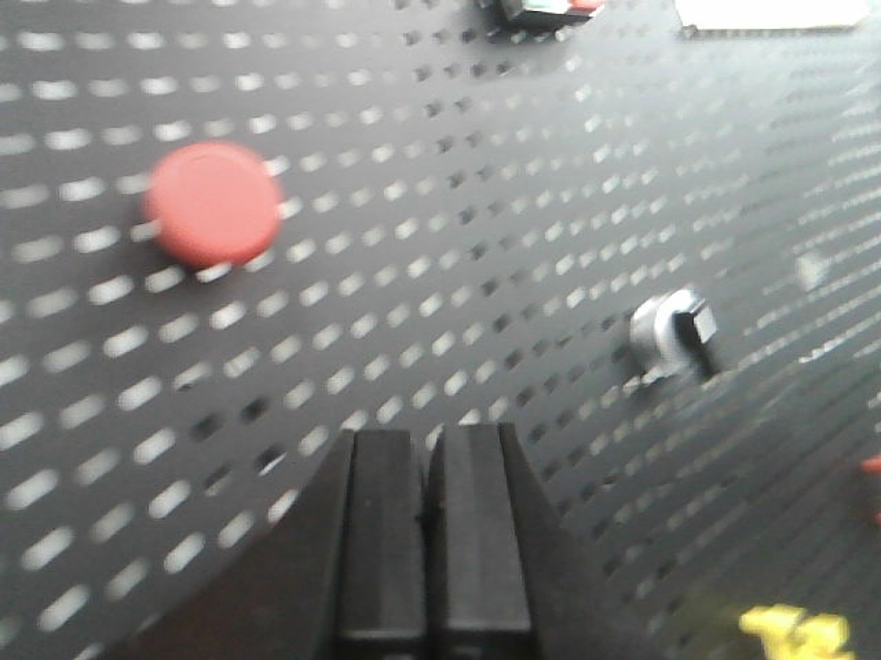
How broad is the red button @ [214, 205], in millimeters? 40 mm.
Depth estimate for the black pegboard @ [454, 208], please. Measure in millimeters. 278 mm.
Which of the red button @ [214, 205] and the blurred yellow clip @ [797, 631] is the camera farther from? The blurred yellow clip.
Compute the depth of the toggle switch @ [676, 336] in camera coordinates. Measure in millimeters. 311 mm.
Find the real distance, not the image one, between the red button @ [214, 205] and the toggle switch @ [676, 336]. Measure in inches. 8.4 in.
